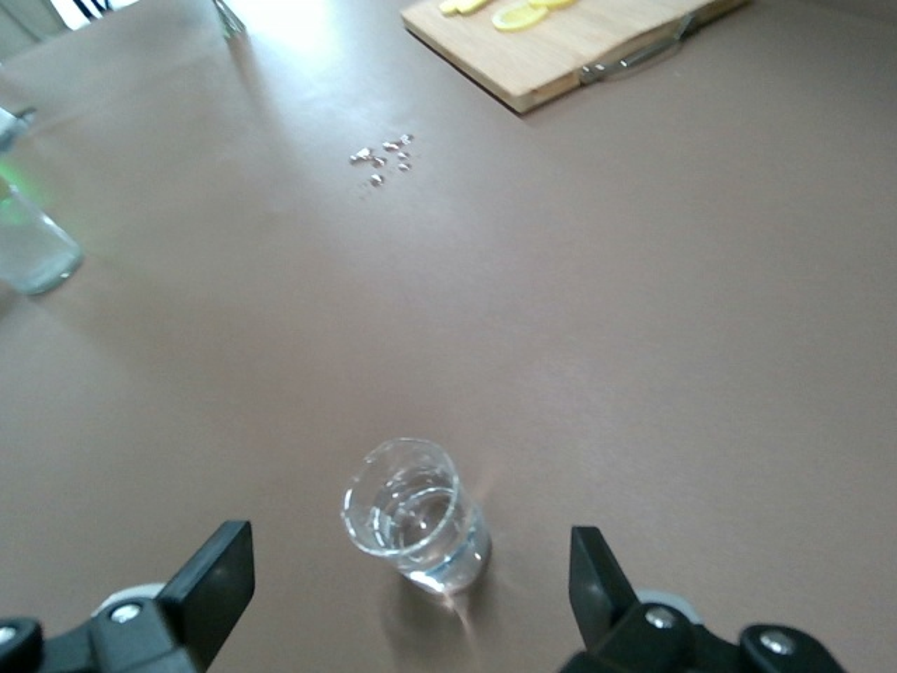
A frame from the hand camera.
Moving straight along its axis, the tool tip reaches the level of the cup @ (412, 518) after 84 millimeters.
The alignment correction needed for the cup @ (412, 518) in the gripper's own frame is 7 millimeters left and 33 millimeters down.
